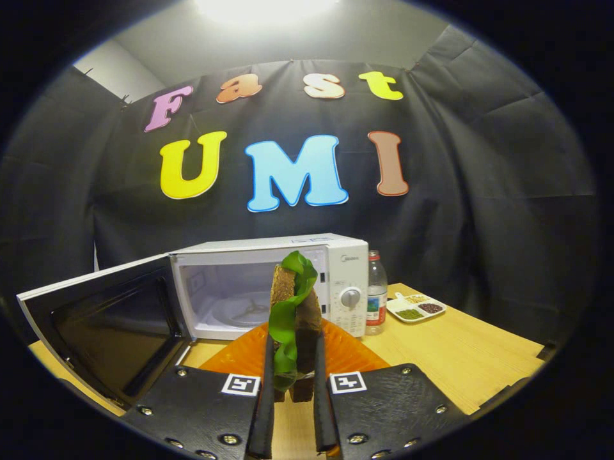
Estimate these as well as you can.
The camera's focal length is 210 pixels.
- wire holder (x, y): No wire holder visible.
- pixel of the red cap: (373, 255)
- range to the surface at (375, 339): 14.8 in.
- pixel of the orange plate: (353, 358)
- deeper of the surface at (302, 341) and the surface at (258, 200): The surface at (258, 200).
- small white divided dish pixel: (416, 308)
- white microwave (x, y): (340, 255)
